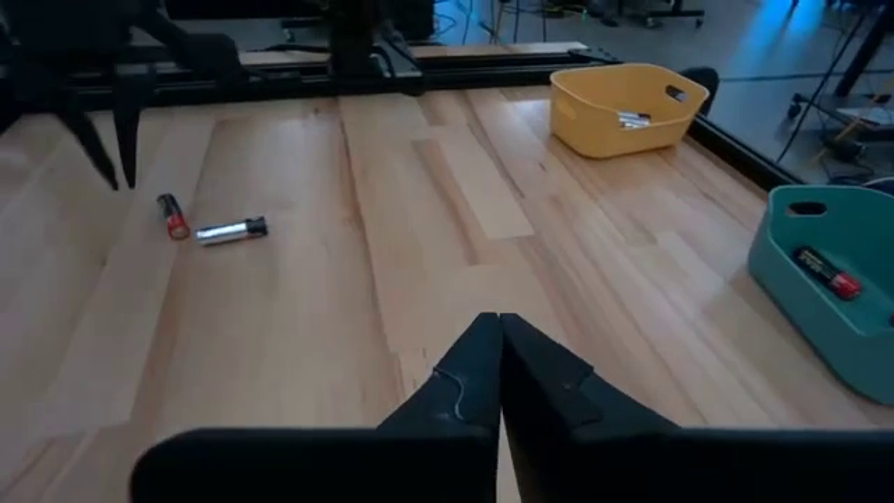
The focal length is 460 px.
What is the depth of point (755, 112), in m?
2.755
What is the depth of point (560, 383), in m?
0.069
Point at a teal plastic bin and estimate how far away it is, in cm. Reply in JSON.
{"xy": [830, 218], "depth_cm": 34.3}
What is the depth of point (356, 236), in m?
0.358
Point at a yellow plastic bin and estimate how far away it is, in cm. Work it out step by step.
Position in the image: (637, 88)
Edges: (551, 111), (697, 111)
Size in pixels = 697 − 551 = 146 px
Real size ≈ 15.8 cm
Depth = focal length × real size / size in pixels = 460 × 15.8 / 146 = 49.8 cm
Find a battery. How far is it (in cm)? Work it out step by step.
Position in the image: (246, 229)
Edges: (196, 237), (266, 225)
Size in pixels = √((266 − 196)² + (237 − 225)²) = 71 px
Real size ≈ 5.0 cm
Depth = focal length × real size / size in pixels = 460 × 5.0 / 71 = 32.4 cm
